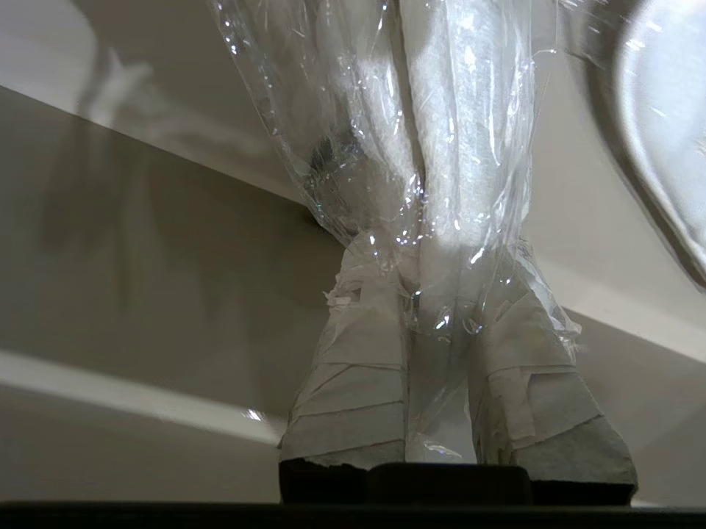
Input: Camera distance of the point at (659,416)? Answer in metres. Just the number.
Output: 0.292
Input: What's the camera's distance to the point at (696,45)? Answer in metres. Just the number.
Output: 0.193
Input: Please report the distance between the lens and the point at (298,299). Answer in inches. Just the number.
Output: 9.0
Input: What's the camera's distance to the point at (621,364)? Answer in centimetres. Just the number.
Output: 31.7
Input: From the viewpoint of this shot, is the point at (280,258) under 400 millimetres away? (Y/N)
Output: Y.
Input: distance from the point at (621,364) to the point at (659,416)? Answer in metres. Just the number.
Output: 0.040
